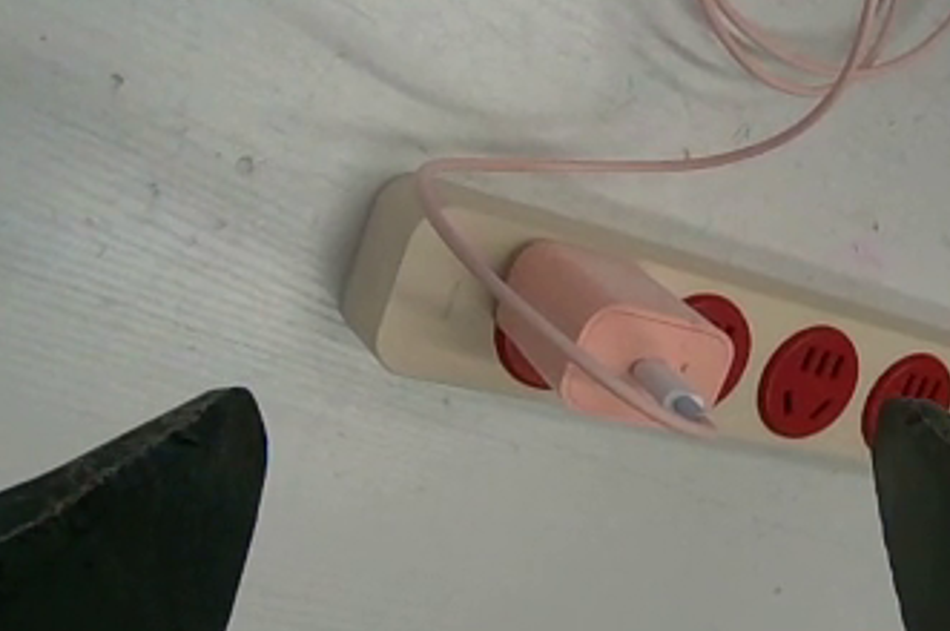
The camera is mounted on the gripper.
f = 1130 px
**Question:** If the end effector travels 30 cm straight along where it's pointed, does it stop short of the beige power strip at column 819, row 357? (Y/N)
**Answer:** N.

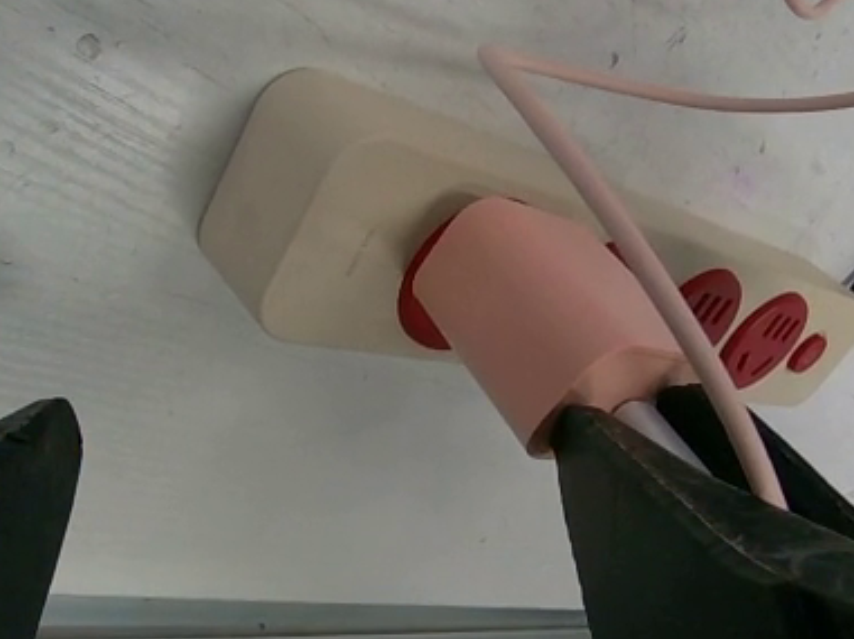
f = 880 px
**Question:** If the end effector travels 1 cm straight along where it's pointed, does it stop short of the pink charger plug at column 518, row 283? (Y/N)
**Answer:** Y.

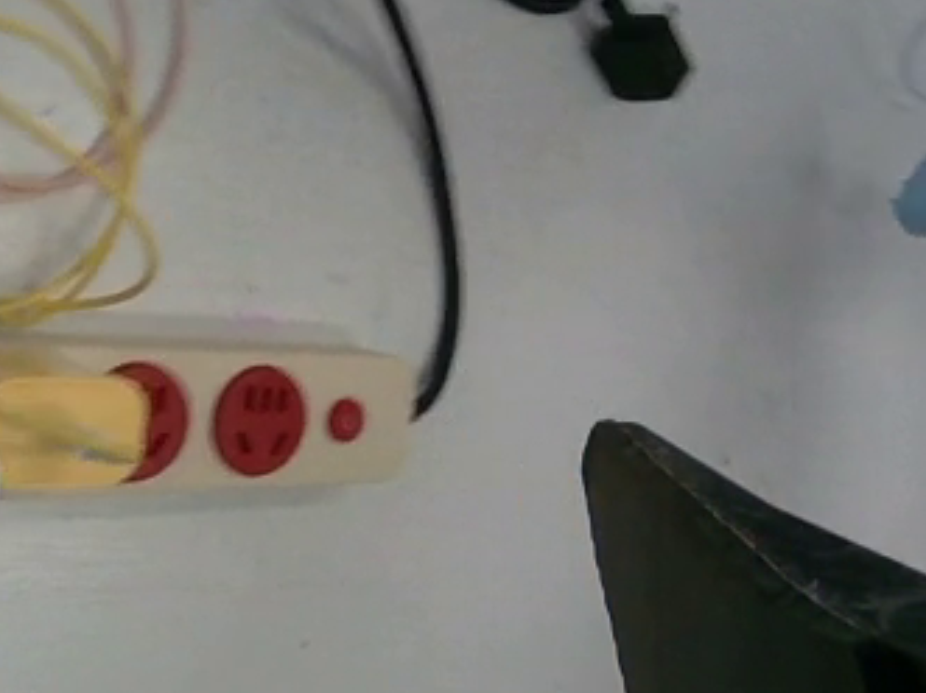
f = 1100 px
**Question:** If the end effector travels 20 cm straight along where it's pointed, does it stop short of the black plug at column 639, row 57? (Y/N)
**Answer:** Y.

